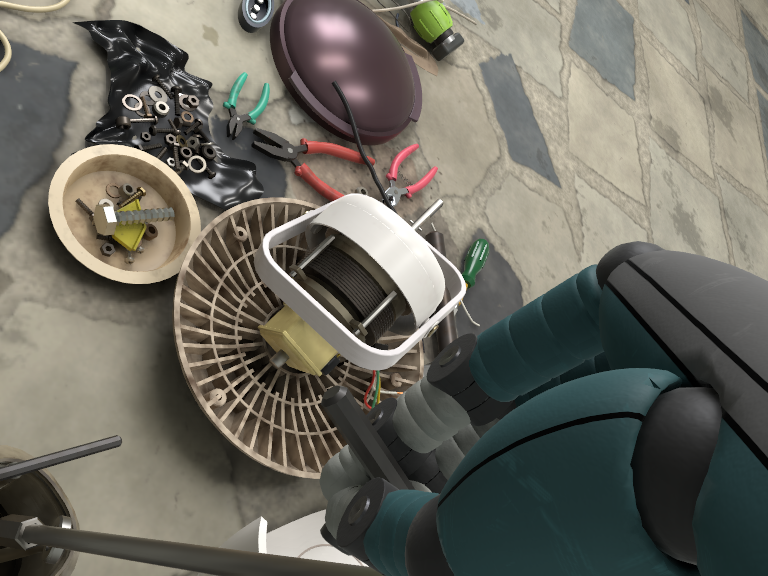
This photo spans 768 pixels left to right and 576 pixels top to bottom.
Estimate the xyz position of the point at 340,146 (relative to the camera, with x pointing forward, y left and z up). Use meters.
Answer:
(0.879, 0.054, 0.175)

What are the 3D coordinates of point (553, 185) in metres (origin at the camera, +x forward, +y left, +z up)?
(1.187, -0.284, 0.171)

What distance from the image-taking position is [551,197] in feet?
3.84

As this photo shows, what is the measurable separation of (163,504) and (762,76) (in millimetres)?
2201

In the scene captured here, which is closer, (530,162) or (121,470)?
(121,470)

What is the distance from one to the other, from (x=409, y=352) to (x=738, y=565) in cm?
70.4

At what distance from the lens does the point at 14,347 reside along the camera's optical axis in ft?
1.90

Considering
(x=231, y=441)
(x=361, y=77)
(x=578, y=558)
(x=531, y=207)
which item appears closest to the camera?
(x=578, y=558)

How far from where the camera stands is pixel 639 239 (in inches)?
51.60

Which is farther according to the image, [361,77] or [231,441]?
[361,77]

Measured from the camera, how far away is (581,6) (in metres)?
1.50

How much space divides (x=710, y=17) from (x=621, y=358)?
2.27m

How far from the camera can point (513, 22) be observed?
129.3 cm

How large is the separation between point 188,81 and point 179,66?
0.02 metres

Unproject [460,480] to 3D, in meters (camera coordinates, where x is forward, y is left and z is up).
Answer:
(0.093, -0.010, -0.025)

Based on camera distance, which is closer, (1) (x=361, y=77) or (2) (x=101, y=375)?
(2) (x=101, y=375)

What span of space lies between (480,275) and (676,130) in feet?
2.85

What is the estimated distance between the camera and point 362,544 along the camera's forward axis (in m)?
0.12

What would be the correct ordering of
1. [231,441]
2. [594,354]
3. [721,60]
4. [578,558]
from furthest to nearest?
1. [721,60]
2. [231,441]
3. [594,354]
4. [578,558]

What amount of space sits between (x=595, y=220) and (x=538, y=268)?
0.22 meters

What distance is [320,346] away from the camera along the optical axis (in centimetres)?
63.5

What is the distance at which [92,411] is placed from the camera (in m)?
0.60

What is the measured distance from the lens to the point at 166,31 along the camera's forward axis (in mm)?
789
